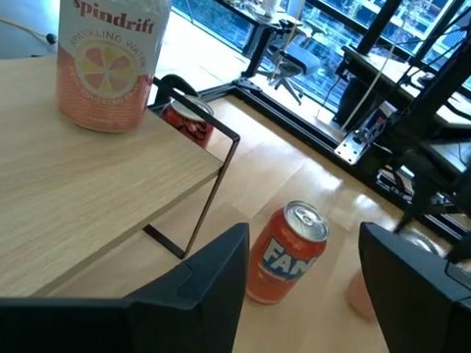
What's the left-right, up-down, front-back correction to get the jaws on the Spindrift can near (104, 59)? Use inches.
4.8in to the left, 2.3in up and 4.9in forward.

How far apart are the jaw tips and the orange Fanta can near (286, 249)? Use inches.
8.2in, roughly.

